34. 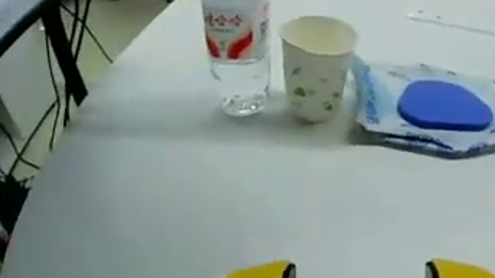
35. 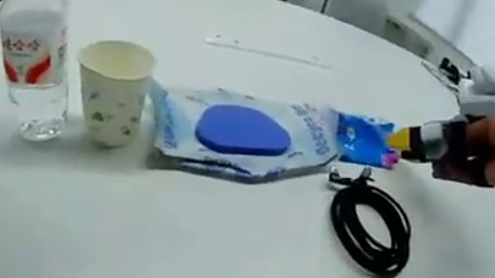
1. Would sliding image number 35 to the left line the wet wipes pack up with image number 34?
No.
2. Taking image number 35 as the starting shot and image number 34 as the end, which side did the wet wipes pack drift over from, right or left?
Left.
